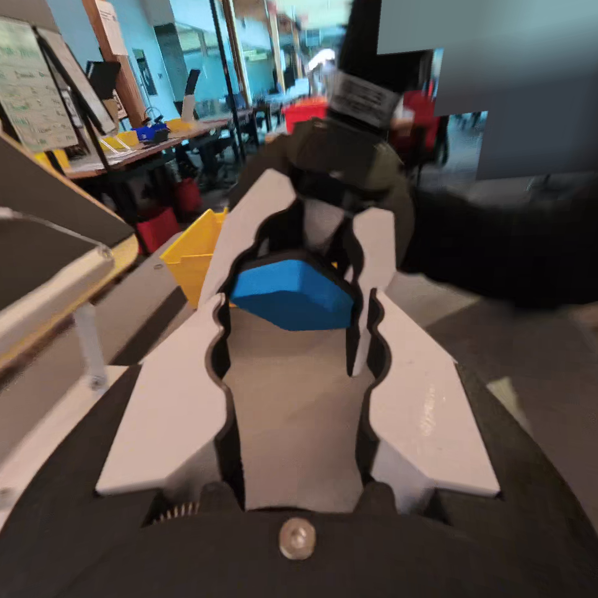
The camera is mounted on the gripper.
Tell me which of the yellow bin @ x=190, y=259 and the block @ x=290, y=299 is more distant from the lens. Answer in a sentence.
Answer: When the yellow bin @ x=190, y=259 and the block @ x=290, y=299 are compared by camera distance, the farther is the yellow bin.
Compute the depth difference, the point at x=550, y=298 minus the point at x=381, y=426. (in metres) Answer in a sentence.
Answer: Relative to the point at x=381, y=426, the point at x=550, y=298 is further back by 0.298 metres.
whats closer to the camera the point at x=226, y=256 or the point at x=446, y=146
Answer in a sentence.
Answer: Looking at the point at x=226, y=256 and the point at x=446, y=146, the camera sits closer to the point at x=226, y=256.
Please determine how far apart the point at x=226, y=256 and the block @ x=290, y=299 are. (in metres) Answer in a sentence.
Answer: From the point at x=226, y=256 to the block @ x=290, y=299 it is 0.045 metres.
